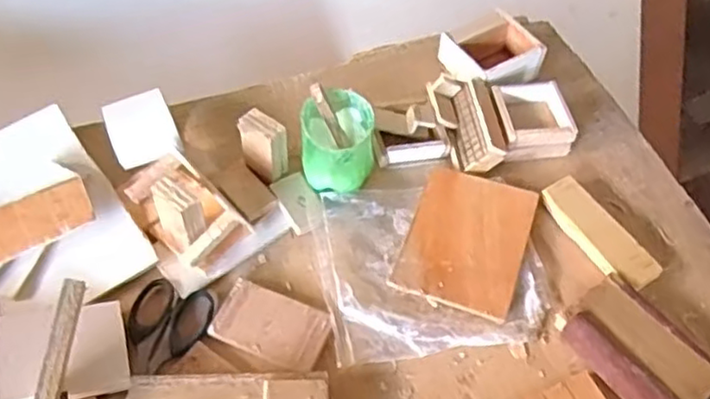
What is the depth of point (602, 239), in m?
0.508
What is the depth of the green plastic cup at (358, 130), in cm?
51.8
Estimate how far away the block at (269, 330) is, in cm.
46.5
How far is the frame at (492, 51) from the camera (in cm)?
61.0
